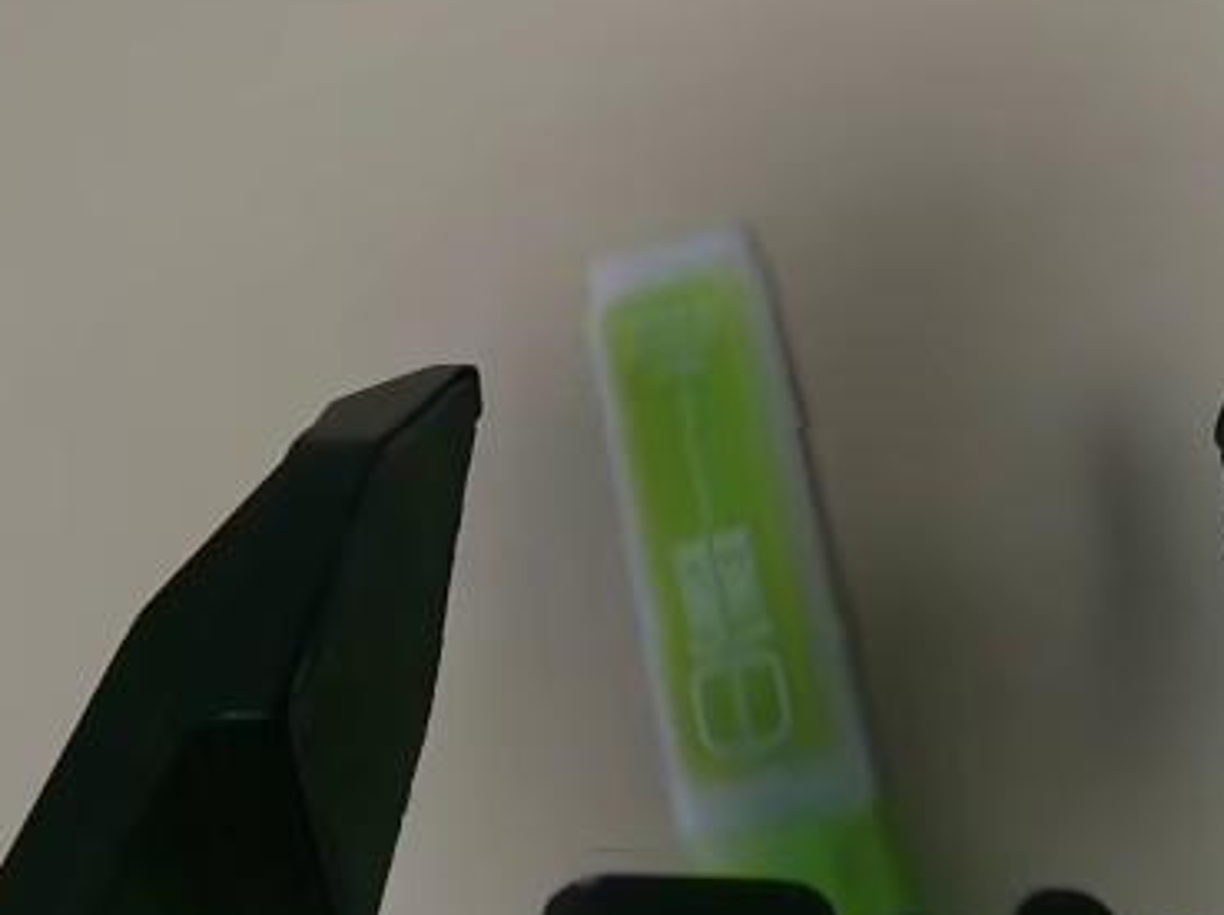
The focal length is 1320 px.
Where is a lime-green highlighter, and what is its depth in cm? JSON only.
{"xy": [771, 770], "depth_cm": 16.0}
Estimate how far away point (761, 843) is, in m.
0.158
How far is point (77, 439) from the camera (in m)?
0.201
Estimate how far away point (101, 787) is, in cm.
7.2
